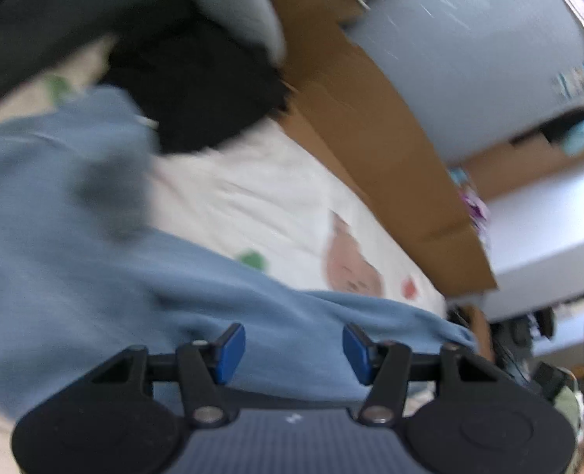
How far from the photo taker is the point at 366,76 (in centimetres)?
55.8

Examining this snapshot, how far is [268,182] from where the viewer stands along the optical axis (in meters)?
0.458

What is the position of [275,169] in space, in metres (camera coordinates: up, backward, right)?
(0.114, -0.479, -0.029)

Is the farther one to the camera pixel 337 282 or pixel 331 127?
pixel 331 127

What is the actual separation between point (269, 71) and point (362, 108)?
0.292 metres

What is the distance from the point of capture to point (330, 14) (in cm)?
47.7

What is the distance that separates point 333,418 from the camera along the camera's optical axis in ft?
0.181

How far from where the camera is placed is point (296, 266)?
17.30 inches

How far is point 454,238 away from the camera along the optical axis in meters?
0.662

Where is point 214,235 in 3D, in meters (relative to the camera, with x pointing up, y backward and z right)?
(0.002, -0.353, -0.097)

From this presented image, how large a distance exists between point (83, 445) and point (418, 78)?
28.18 inches

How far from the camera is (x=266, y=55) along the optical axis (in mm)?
384

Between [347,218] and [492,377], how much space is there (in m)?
0.532

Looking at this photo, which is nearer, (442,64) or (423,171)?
(442,64)

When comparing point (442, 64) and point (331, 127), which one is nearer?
point (442, 64)

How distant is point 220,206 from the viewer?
374mm

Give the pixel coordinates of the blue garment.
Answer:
[101, 279]

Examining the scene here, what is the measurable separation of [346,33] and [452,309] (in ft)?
2.687
